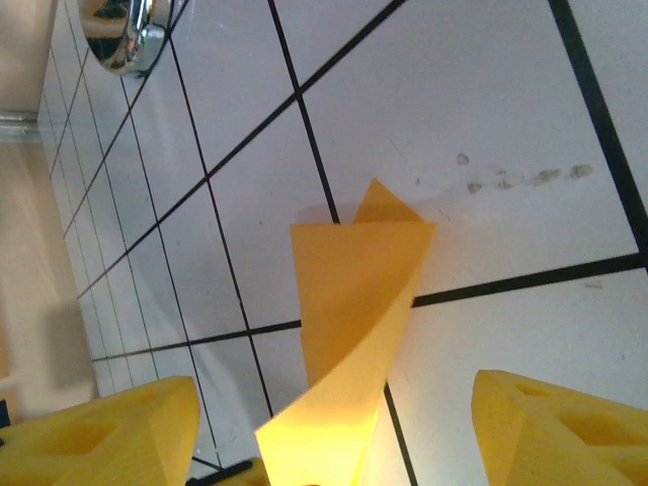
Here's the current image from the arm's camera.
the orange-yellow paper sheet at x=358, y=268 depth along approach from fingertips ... 7.6 cm.
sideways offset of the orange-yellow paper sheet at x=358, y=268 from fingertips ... 1.2 cm to the right.
